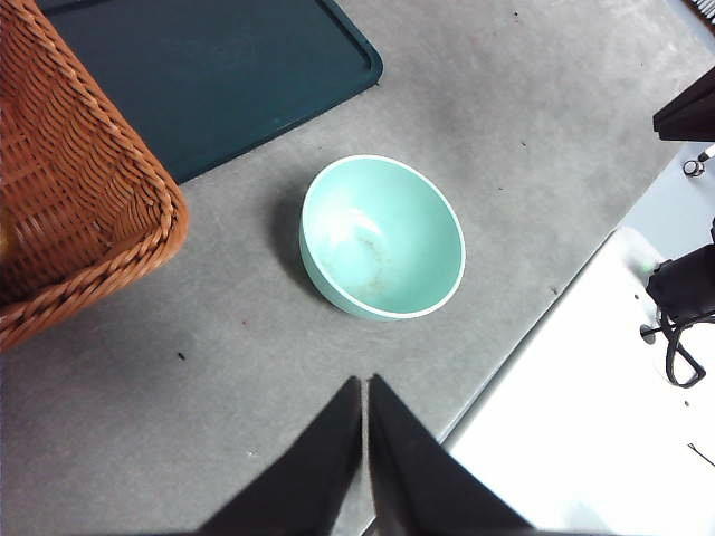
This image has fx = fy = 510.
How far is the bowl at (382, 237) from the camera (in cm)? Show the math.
True span ~ 11.9 cm
Edge pixels: (298, 237), (463, 237)
Span in the image = 463 - 298 = 165 px
Depth = focal length * true span / span in the image = 510 * 11.9 / 165 = 36.8 cm
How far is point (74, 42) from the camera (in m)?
0.355
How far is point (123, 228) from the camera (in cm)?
29.5
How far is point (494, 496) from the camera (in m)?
0.074
